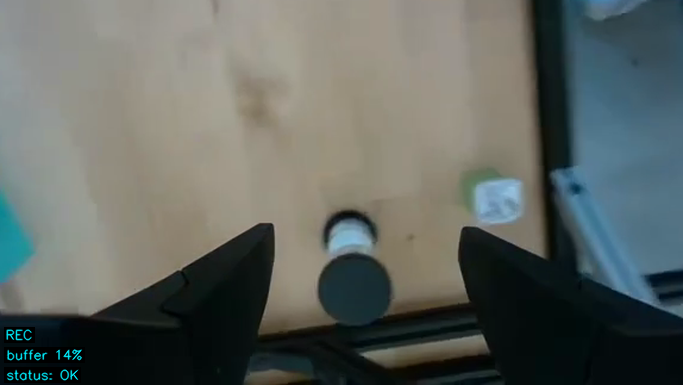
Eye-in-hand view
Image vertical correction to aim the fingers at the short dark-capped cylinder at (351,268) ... down
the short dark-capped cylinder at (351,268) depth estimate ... 23.4 cm
